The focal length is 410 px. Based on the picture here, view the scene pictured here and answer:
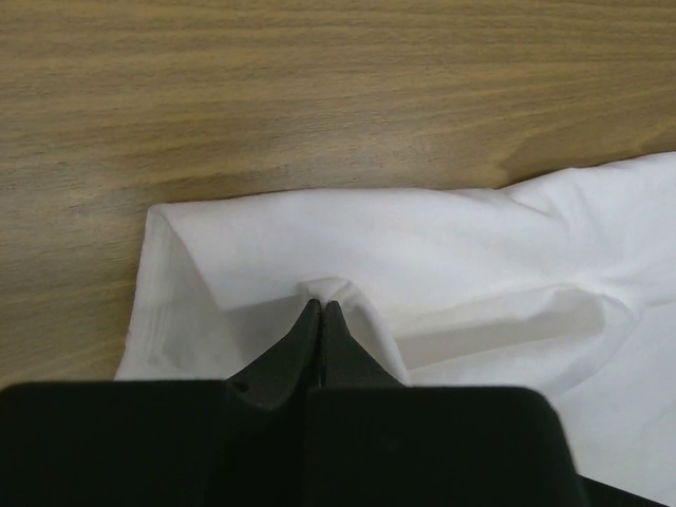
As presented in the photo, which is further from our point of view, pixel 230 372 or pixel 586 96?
pixel 586 96

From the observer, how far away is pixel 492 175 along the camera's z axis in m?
0.208

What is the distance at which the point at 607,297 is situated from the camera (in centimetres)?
23.6

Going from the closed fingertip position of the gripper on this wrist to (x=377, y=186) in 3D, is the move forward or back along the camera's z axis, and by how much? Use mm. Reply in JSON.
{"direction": "forward", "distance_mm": 36}

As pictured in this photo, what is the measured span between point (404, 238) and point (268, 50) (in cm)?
9.3

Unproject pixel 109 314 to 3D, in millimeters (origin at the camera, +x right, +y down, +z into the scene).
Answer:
(-87, 21, 154)

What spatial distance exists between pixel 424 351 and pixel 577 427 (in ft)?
0.468

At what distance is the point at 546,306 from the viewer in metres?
0.221

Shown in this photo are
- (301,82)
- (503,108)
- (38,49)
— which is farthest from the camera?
(503,108)

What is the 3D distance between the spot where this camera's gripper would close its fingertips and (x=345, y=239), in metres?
0.035

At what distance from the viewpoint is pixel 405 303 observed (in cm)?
18.9

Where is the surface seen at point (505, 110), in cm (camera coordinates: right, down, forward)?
(8.2, -7.4, 20.4)

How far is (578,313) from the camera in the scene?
22.5cm

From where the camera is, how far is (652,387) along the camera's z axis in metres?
0.281

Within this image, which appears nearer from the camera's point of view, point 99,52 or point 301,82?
point 99,52

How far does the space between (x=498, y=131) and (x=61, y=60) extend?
18.5 cm

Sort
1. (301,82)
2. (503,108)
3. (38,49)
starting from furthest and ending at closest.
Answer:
(503,108) > (301,82) > (38,49)

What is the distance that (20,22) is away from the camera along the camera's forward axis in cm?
13.0

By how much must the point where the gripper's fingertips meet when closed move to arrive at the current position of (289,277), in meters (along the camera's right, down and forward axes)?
(-0.014, -0.011, 0.018)

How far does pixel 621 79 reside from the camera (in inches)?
9.07

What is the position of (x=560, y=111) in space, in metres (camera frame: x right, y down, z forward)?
(0.117, -0.078, 0.218)

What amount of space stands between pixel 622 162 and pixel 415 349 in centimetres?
16.0

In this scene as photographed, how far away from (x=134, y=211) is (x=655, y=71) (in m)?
0.289

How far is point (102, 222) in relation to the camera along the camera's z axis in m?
0.148

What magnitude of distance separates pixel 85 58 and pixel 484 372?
20.8cm

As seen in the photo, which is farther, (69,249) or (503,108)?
(503,108)

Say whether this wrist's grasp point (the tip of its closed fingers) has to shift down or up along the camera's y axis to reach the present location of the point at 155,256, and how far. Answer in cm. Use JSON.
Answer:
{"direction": "up", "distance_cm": 2.0}
